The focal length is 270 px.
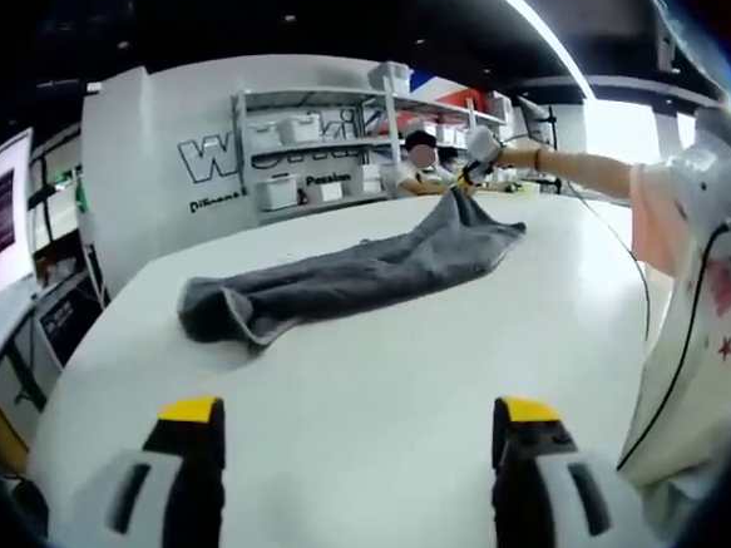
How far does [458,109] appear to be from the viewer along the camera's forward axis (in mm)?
3051

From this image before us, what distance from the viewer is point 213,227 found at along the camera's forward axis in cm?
237.0

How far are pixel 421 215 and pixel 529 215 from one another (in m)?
0.371

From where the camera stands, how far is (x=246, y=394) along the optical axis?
0.184m

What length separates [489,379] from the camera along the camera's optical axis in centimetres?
17.2

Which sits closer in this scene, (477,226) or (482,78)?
(477,226)

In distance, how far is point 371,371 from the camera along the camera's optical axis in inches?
7.94

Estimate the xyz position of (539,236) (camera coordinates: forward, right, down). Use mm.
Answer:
(503, 396, -89)

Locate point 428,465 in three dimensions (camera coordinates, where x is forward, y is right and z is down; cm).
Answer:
(11.7, 3.5, 10.8)

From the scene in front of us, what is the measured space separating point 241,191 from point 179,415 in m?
2.812

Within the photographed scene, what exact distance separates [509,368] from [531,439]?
13.3 centimetres

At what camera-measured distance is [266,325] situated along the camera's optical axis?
0.261m

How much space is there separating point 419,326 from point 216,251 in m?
0.727

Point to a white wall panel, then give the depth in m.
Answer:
(164,169), 1.904 m

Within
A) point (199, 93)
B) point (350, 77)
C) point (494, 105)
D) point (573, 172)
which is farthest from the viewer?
point (494, 105)

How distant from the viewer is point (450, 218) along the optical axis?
0.522m

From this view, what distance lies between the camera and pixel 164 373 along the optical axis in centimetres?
20.4

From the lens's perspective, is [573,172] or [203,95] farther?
[203,95]
